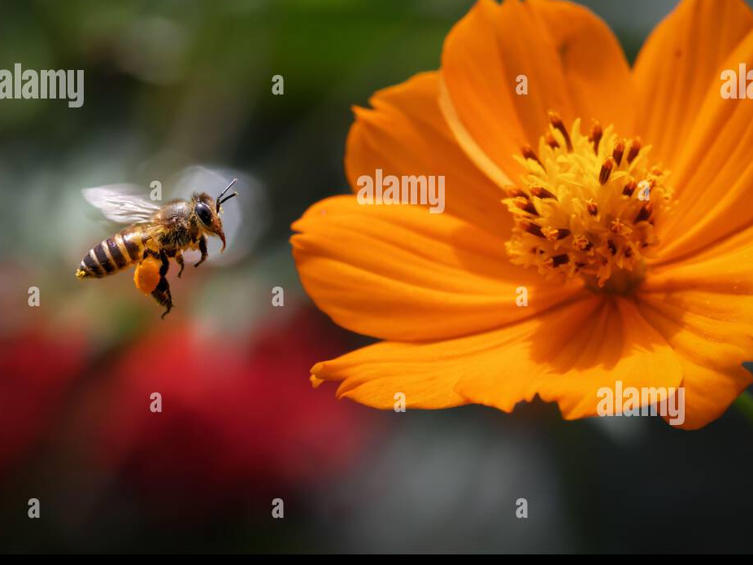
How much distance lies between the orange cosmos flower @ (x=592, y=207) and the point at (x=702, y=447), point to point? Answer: 0.042 m
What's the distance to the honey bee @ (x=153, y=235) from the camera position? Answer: 0.141 m
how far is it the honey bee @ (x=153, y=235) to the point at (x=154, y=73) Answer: 0.042 m
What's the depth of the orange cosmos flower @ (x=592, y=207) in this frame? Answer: 0.129 m
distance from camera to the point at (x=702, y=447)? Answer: 0.161 m
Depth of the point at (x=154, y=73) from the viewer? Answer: 0.180 m
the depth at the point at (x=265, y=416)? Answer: 0.159 m
